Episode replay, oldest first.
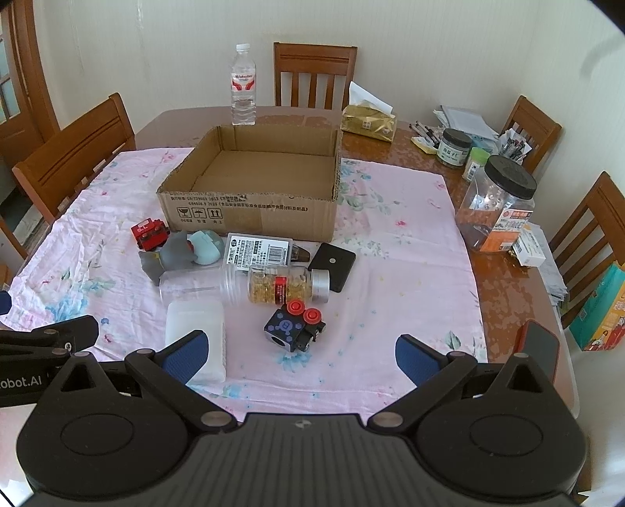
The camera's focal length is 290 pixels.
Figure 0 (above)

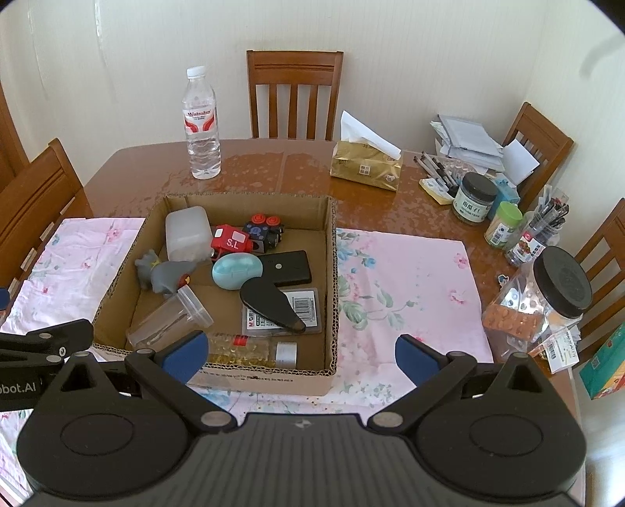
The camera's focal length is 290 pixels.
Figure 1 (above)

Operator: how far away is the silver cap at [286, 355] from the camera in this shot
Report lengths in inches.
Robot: 10.3 in
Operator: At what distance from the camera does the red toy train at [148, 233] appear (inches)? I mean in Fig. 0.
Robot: 14.8 in
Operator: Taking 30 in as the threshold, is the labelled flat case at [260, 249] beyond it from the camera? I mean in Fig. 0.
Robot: No
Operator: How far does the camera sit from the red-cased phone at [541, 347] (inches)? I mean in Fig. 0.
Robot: 11.5 in
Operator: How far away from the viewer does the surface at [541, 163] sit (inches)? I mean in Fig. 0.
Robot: 36.8 in
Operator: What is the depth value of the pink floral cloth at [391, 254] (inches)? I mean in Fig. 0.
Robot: 15.9 in
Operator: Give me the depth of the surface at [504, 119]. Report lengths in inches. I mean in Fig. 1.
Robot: 41.8 in
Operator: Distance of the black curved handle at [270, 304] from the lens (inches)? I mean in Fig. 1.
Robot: 12.3 in
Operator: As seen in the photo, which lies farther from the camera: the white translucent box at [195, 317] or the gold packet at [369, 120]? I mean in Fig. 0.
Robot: The gold packet
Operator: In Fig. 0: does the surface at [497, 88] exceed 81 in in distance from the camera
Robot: No
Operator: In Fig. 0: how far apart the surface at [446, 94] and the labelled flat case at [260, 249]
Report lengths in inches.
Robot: 55.9 in
